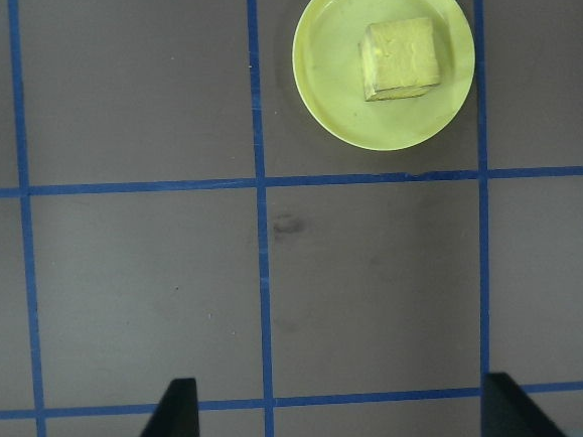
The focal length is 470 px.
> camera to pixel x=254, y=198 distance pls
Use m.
0.490 meters.
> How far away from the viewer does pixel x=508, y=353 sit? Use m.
0.508 meters.
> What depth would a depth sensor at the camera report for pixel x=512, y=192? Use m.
0.494 meters.
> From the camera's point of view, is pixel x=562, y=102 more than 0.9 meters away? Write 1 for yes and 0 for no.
0
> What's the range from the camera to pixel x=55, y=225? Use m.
0.489 meters.
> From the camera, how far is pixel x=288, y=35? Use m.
0.477 meters.
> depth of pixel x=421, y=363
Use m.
0.508 meters.
